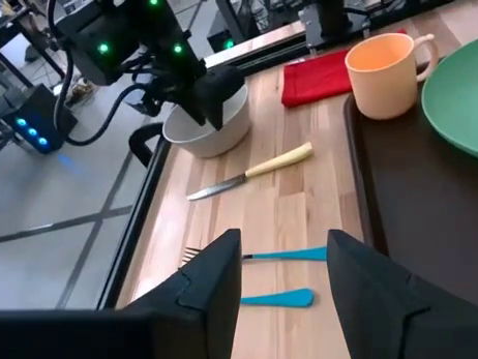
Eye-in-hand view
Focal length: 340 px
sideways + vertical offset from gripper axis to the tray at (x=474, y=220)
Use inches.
Move 8.0 in right and 3.4 in down.

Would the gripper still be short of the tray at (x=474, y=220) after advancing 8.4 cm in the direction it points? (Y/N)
Y.

